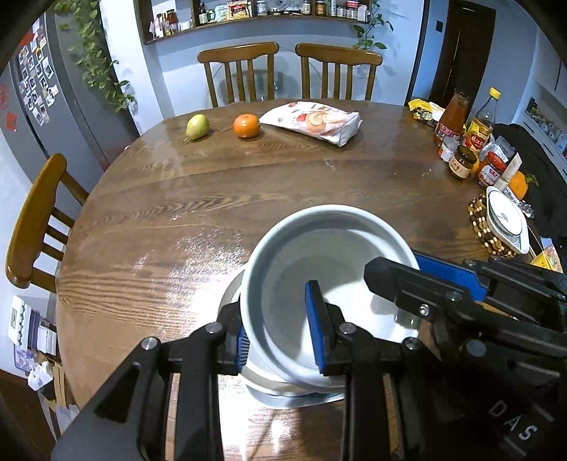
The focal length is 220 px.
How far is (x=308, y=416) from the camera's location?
0.177m

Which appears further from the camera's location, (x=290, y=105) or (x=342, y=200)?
(x=290, y=105)

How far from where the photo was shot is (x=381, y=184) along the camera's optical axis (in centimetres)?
36.7

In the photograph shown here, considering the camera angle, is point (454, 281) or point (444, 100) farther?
point (444, 100)

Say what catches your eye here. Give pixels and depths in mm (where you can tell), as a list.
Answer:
- pear (197, 126): 430 mm
- beaded mat (480, 226)
- snack bag (315, 122): 406 mm
- large white bowl (330, 255): 120 mm
- round wooden table (284, 184): 367 mm

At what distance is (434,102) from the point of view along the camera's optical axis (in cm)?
232.3

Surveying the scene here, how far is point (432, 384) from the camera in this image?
42mm

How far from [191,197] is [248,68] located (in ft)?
3.276

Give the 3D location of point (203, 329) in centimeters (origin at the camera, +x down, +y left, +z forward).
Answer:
(3.8, 3.1, 7.4)

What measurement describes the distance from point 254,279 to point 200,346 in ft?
0.115

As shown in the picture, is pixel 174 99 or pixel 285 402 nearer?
pixel 285 402

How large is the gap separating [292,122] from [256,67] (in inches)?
39.28

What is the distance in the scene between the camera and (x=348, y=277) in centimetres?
12.2

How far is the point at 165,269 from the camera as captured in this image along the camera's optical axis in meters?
0.281

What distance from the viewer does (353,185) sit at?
1.193 ft

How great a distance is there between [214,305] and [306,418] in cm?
18.0

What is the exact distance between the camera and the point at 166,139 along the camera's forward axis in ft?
1.587

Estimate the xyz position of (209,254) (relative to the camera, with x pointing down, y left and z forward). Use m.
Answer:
(0.032, 0.107, 0.294)
